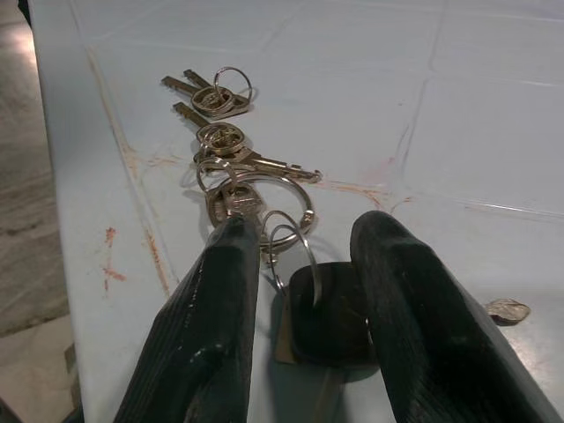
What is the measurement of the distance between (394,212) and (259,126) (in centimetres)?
7.6

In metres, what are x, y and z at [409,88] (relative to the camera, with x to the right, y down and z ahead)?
(0.072, -0.068, 0.202)

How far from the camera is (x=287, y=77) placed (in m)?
0.20

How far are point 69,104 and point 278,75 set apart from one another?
113 millimetres

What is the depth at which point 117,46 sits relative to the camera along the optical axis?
222 millimetres

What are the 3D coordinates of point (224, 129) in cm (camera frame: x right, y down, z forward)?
(-2.7, -3.7, 16.7)

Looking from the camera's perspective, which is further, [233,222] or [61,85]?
[61,85]

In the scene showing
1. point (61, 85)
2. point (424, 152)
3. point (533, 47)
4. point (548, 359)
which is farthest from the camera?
point (533, 47)

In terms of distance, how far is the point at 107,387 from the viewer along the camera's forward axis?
3.88 inches

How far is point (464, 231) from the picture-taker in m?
0.13

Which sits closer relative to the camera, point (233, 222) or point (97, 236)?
point (233, 222)

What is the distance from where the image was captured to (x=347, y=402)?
96mm

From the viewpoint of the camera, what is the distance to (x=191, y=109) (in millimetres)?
183

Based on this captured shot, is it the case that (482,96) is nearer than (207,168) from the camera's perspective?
No

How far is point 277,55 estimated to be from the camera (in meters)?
0.22

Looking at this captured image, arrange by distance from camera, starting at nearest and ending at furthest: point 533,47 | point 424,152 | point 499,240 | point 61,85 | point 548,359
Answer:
point 548,359, point 499,240, point 424,152, point 61,85, point 533,47

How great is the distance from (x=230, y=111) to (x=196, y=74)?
0.04 m

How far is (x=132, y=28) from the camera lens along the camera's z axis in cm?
24.2

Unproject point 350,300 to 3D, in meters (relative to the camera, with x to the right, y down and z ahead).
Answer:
(0.019, 0.026, 0.101)

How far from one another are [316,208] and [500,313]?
71 mm

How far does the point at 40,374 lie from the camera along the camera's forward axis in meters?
0.78

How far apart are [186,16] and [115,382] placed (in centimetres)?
25.0

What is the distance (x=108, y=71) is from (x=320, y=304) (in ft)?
0.60
